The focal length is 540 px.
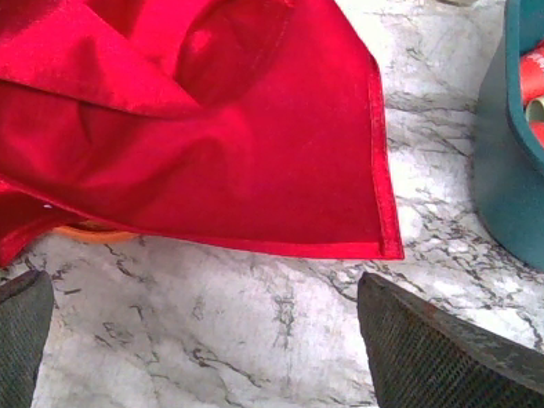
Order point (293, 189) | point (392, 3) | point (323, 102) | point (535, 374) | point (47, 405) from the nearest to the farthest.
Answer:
point (535, 374) < point (47, 405) < point (293, 189) < point (323, 102) < point (392, 3)

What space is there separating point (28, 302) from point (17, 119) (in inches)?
5.47

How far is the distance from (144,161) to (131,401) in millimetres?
109

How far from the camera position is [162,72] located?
0.731ft

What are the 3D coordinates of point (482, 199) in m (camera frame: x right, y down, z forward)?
(0.097, -0.002, 0.263)

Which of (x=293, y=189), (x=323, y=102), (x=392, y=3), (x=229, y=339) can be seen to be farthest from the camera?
(x=392, y=3)

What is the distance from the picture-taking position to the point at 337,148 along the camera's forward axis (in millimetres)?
283

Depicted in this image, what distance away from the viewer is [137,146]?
255mm

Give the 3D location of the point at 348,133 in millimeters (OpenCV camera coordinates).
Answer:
(39, -37, 289)

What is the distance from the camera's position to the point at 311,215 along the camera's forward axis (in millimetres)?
260

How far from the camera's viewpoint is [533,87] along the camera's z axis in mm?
299

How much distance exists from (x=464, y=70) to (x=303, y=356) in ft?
0.687

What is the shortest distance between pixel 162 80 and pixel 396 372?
0.151 meters

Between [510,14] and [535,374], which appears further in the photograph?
[510,14]

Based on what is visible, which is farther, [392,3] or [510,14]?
[392,3]

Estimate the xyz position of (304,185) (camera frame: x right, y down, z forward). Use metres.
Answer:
(0.015, -0.009, 0.267)

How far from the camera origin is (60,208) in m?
0.225

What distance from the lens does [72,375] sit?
8.09 inches

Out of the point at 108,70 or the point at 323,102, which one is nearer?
the point at 108,70

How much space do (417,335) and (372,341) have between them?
0.098ft

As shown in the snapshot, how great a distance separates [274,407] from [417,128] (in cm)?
17.3

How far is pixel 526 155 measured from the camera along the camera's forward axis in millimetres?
216

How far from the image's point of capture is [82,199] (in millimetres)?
239
